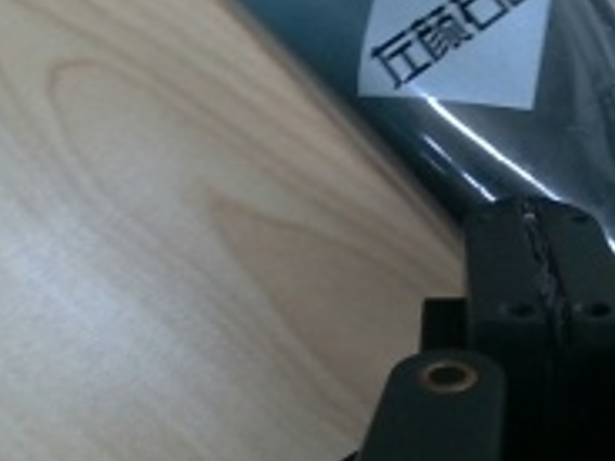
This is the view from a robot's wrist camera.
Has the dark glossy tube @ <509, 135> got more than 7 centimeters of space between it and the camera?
Yes.
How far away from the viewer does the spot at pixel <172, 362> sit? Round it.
It's about 16 centimeters away.
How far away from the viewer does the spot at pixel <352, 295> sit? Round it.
It's roughly 14 centimeters from the lens.
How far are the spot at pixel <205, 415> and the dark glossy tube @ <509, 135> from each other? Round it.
That's roughly 9 centimeters.
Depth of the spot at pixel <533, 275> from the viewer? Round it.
About 8 centimeters from the camera.
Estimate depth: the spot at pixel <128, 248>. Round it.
Estimated at 16 centimeters.
